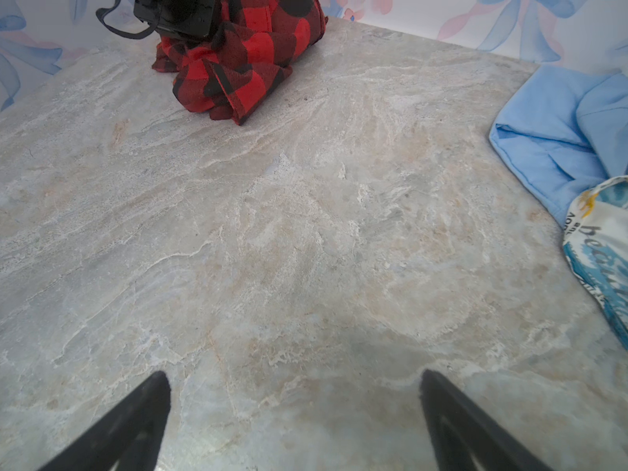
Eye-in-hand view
Give me the difference in range between the surface at (45, 283) and the surface at (446, 418), the first being farther.
a) 33.2cm
b) 10.4cm
c) 18.6cm
d) 59.4cm
=> c
Give the depth of the surface at (324, 261) relative to the camera.
a) 9.2cm
b) 27.7cm
c) 15.9cm
=> b
Not the pixel distance, the real one: how far is the surface at (124, 288) from the surface at (409, 131)?
a) 109.9cm
b) 64.9cm
c) 186.0cm
d) 38.4cm
=> d
So is the surface at (114, 219) further from the camera than 50cm, would you say?
a) Yes
b) No
=> b
Tell me the distance between the surface at (324, 261) and the surface at (62, 133).
a) 41.2cm
b) 147.4cm
c) 63.0cm
d) 96.4cm
=> a
Depth estimate for the surface at (409, 131), please.
a) 36.4cm
b) 18.8cm
=> a
how about the surface at (62, 133), is it farther than 70cm from the camera
a) No
b) Yes
=> a
